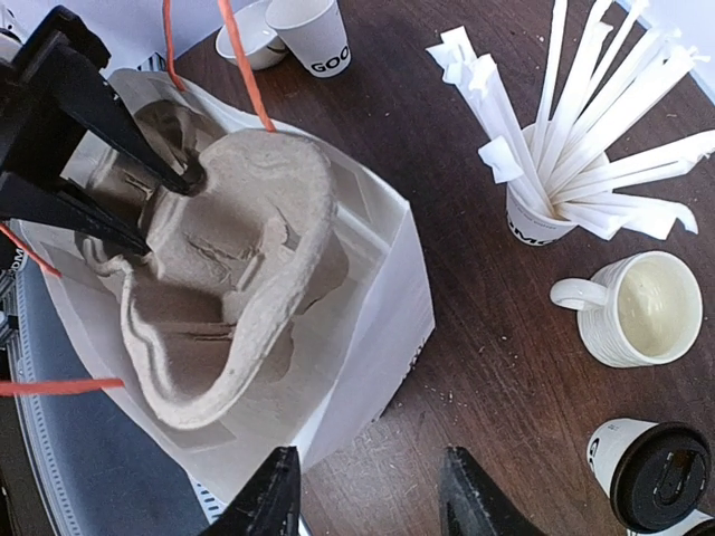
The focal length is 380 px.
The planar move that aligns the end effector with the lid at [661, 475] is 8 inches right and 5 inches down.
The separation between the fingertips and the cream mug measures 14 inches.
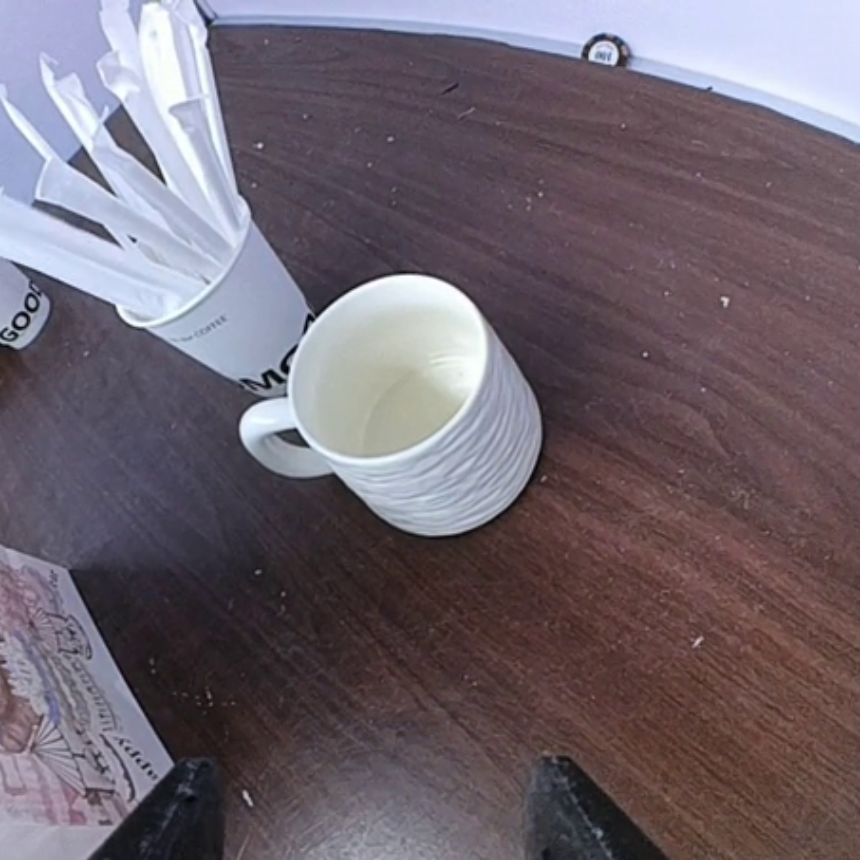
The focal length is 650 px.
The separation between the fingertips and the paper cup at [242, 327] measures 11 inches.
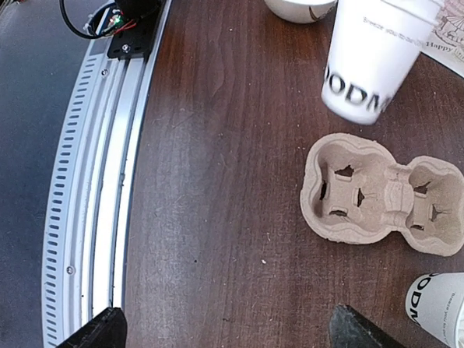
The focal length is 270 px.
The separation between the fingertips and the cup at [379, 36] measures 8 inches.
